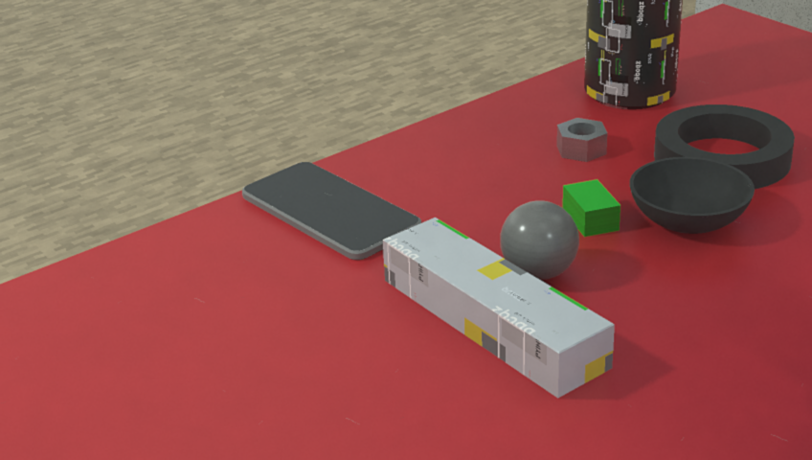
What's the camera depth reading for the nut at (x=581, y=139)?
Answer:
Roughly 1.101 m.
Straight-line distance, the spot at pixel (x=551, y=364) to the nut at (x=581, y=139)?
Answer:
Roughly 0.321 m.
Order the block at (x=592, y=207) and the spot at pixel (x=551, y=364) by distance to the camera: which is closest?
Answer:
The spot at pixel (x=551, y=364).
Between the spot at pixel (x=64, y=236) and the bowl at (x=690, y=194), what's closest to the camera?
Answer:
The bowl at (x=690, y=194).
If I'm looking through this camera, how far away is the spot at pixel (x=659, y=224)?
Answer:
Roughly 0.998 m.
Is the spot at pixel (x=18, y=66) less than 1.3 m out from the lens? Yes or no?
Answer:
No.
